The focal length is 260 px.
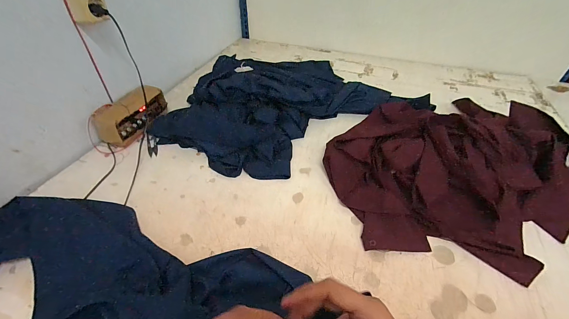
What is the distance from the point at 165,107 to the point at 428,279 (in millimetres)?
745

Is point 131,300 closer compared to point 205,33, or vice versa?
point 131,300

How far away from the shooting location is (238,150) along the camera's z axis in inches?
25.08

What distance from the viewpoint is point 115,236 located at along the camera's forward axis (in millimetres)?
461

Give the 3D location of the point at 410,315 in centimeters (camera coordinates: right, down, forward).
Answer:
(19.5, 24.1, 40.3)

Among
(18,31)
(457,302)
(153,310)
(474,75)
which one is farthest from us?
(474,75)

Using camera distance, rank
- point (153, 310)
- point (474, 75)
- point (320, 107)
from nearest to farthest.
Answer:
1. point (153, 310)
2. point (320, 107)
3. point (474, 75)

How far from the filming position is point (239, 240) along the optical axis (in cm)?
48.8

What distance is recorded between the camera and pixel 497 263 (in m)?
0.457

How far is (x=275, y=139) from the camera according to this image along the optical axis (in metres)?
0.654

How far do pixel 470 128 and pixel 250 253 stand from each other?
21.75 inches

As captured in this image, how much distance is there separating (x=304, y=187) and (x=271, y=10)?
2.969ft

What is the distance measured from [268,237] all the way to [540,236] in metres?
0.519

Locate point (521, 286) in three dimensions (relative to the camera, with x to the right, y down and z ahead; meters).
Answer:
(0.393, 0.211, 0.431)

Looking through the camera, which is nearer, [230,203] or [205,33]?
[230,203]

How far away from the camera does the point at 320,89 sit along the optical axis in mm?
803

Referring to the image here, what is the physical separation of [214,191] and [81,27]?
18.21 inches

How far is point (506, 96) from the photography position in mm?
874

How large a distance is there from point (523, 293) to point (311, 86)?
0.659 m

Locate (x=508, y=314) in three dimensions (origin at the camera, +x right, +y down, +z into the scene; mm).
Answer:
(346, 240, 403)

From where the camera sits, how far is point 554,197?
0.530 metres

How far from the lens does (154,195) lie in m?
0.559

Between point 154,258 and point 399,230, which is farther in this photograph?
point 399,230
